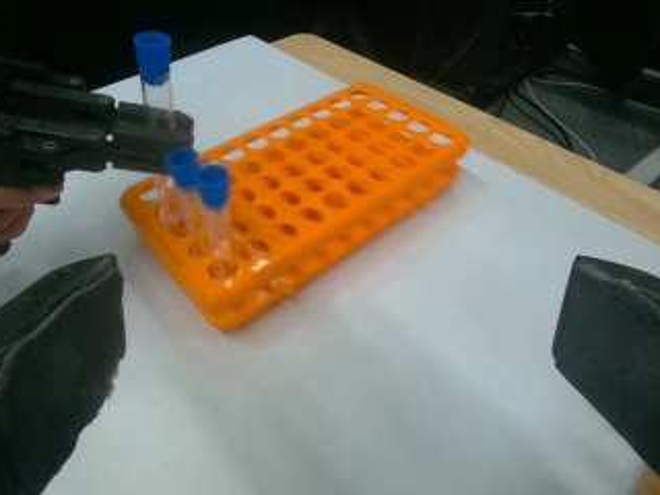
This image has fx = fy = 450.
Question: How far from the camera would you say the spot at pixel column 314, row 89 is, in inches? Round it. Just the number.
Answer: 20

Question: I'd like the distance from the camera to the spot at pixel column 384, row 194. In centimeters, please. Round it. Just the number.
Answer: 31

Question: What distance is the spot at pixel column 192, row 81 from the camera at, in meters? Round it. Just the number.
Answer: 0.51

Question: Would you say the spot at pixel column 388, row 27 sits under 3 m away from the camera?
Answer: Yep.

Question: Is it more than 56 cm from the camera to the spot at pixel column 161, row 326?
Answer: Nope.

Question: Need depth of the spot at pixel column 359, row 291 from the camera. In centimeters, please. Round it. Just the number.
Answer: 31

